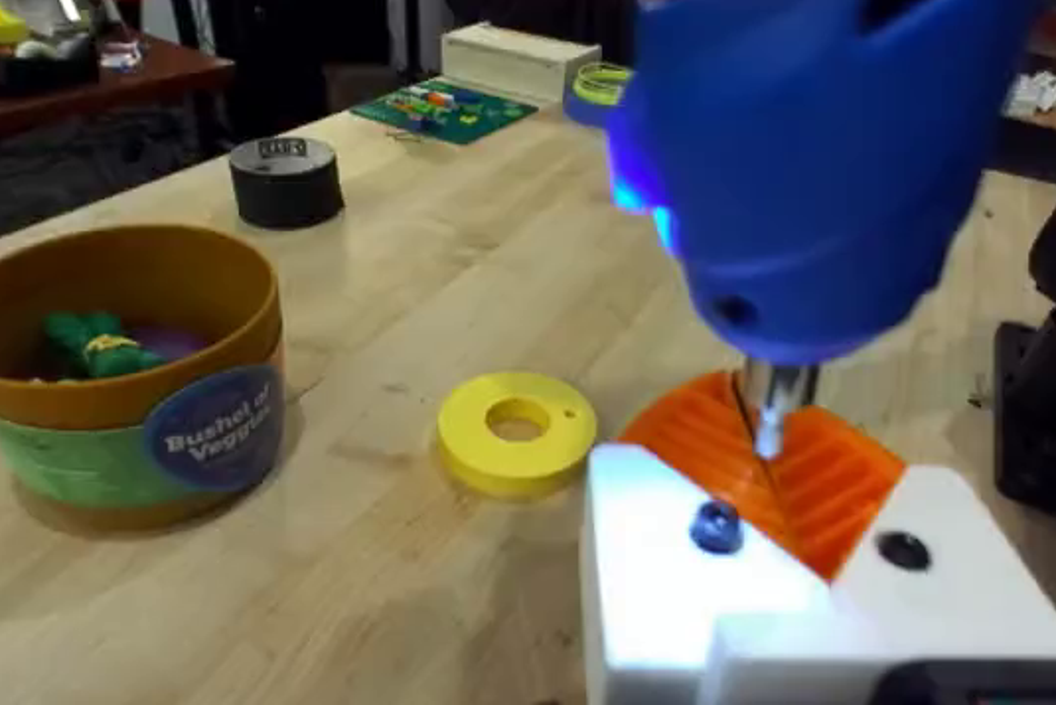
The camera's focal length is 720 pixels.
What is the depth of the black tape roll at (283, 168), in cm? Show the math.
Actual size ≈ 7.8 cm
Edges: (236, 190), (335, 174)
Size in the image = √((335 − 236)² + (190 − 174)²) = 100 px
Depth = focal length × actual size / size in the image = 720 × 7.8 / 100 = 56.2 cm
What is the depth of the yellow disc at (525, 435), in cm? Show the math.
Actual size ≈ 8.5 cm
Edges: (439, 435), (595, 435)
Size in the image = 595 − 439 = 156 px
Depth = focal length × actual size / size in the image = 720 × 8.5 / 156 = 39.2 cm
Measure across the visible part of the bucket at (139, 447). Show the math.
Actual size ≈ 15.2 cm
Edges: (95, 232), (128, 528)
Size in the image = √((128 − 95)² + (528 − 232)²) = 298 px
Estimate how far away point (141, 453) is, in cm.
29.9
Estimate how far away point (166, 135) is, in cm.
304.4
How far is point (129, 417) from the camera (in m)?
0.285
